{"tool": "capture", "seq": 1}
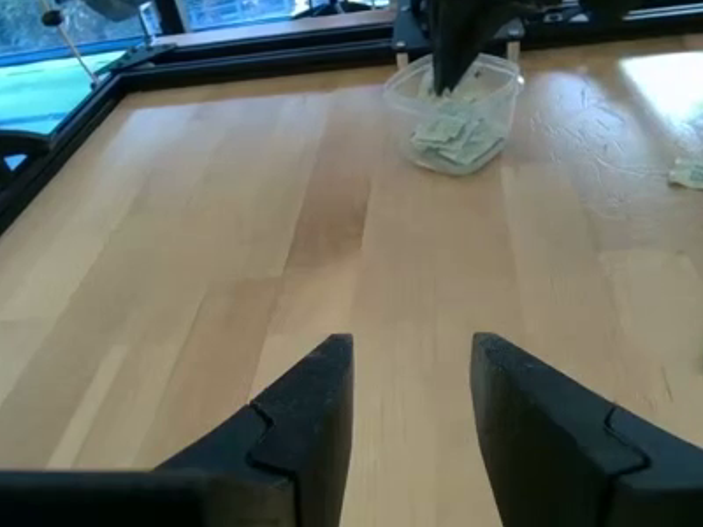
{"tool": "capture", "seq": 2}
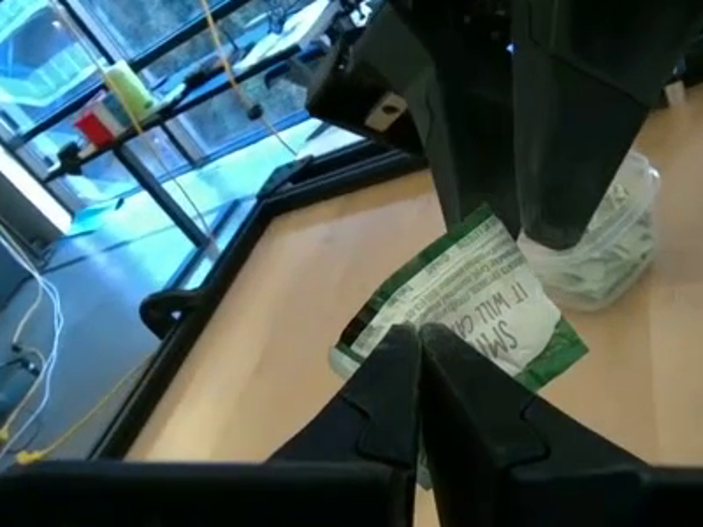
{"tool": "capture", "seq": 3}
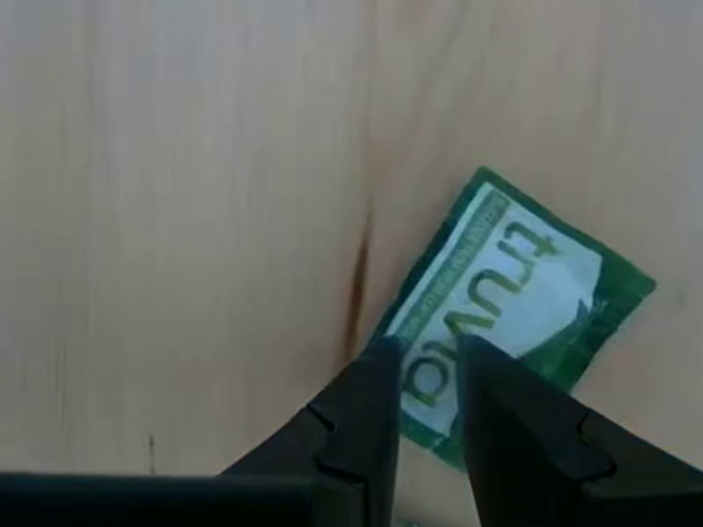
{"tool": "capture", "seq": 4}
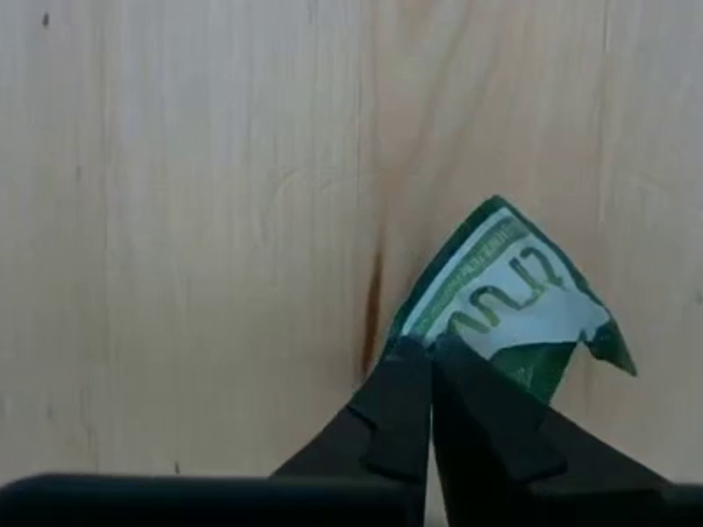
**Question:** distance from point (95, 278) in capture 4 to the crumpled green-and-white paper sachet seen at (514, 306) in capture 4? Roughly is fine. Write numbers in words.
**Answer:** Eight centimetres.

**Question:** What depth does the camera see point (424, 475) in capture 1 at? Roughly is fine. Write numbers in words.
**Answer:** Twenty-five centimetres.

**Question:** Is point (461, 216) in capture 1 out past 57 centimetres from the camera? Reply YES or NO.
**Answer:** NO.

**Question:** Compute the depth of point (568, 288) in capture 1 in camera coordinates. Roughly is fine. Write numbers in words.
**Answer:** Thirty-two centimetres.

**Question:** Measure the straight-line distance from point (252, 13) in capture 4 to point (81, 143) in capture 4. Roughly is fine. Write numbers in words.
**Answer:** Four centimetres.

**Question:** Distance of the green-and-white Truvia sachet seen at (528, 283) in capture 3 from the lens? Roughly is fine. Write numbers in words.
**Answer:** Eleven centimetres.

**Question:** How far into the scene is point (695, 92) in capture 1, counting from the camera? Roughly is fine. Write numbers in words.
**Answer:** Forty-six centimetres.

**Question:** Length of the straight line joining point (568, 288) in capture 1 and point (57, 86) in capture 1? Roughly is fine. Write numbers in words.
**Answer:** Three hundred fifty-five centimetres.

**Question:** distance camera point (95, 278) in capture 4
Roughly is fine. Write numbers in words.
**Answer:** Eleven centimetres.

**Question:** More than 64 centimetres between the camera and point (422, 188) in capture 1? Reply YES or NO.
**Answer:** NO.

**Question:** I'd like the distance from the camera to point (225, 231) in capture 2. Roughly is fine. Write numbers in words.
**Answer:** Three hundred twenty-five centimetres.

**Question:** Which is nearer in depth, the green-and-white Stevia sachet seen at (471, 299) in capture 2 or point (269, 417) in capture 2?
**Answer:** The green-and-white Stevia sachet seen at (471, 299) in capture 2.

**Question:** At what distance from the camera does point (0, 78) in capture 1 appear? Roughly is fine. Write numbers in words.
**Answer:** Three hundred forty-nine centimetres.

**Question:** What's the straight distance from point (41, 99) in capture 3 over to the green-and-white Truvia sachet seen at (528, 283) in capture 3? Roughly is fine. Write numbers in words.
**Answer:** Ten centimetres.

